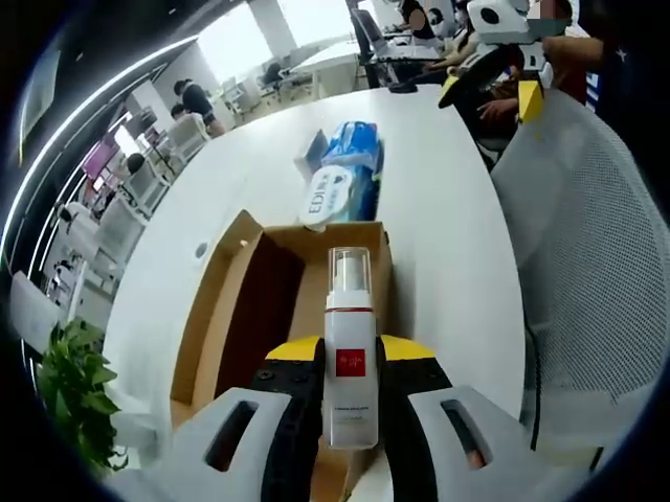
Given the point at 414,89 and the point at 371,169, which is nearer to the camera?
the point at 371,169

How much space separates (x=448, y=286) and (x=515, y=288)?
9.7 centimetres

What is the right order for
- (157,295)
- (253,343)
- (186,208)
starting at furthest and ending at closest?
(186,208) > (157,295) > (253,343)

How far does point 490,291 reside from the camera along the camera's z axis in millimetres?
231

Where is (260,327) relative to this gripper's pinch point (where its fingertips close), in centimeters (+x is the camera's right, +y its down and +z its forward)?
(-10.0, 5.5, 11.9)

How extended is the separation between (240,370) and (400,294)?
0.708ft

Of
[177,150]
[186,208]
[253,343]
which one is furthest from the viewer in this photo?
[177,150]

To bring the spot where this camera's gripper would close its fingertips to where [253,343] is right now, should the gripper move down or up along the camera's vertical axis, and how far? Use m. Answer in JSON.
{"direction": "down", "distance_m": 0.071}

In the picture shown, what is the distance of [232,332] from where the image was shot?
8.12 inches

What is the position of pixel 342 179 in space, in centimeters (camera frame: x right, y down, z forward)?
(-0.2, -9.1, 31.2)

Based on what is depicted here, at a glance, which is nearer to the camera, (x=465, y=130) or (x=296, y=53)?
(x=465, y=130)

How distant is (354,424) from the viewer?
8.0 cm

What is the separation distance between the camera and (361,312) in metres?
0.113

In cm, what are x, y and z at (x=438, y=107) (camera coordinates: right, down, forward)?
(26.6, -38.2, 50.3)

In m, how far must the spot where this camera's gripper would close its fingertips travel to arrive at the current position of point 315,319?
0.165

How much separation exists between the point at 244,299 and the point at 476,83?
1.207 ft

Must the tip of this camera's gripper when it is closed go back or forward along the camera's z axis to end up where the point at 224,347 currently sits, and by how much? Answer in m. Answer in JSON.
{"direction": "forward", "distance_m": 0.067}

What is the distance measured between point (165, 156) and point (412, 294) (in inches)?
161.88

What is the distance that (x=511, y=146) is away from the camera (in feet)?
0.872

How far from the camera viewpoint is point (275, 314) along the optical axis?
0.273 metres

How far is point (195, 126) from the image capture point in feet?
6.637

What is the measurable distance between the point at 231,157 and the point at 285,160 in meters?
0.304

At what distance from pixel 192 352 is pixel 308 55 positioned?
4971 mm

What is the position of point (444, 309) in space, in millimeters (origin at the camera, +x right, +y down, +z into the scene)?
(121, 81, 240)

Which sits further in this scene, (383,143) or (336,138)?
(383,143)

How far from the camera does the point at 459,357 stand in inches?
8.00

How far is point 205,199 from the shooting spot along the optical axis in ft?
1.863
